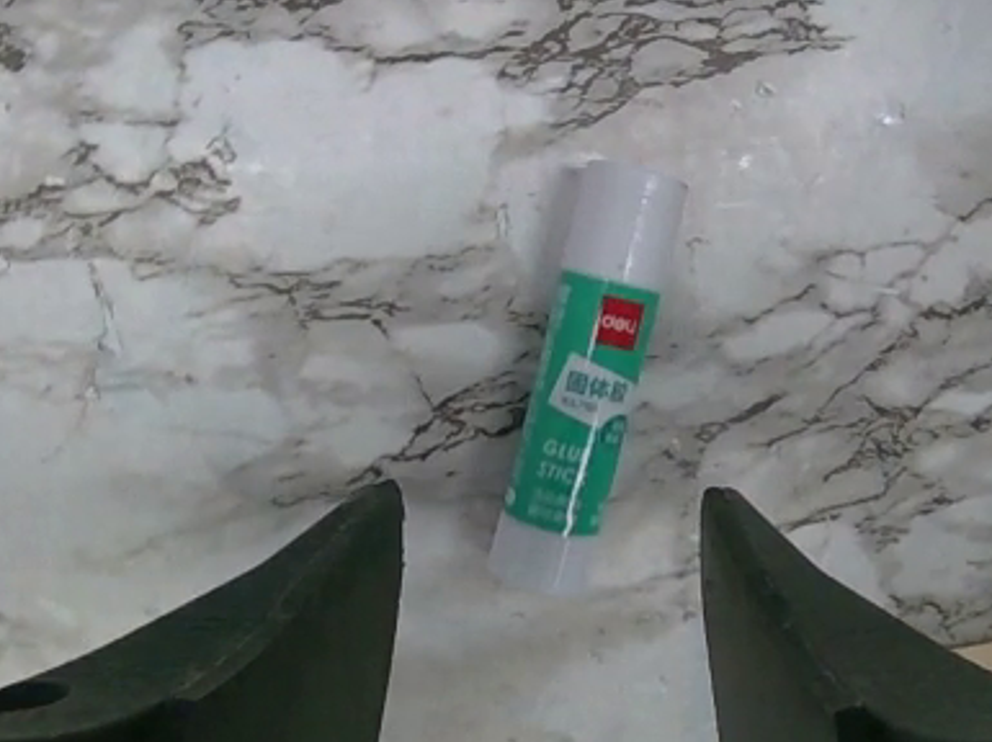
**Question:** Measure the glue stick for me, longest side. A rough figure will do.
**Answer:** Around 8 cm

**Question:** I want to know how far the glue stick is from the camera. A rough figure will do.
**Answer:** Around 19 cm

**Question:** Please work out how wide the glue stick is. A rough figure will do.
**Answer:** Around 2 cm

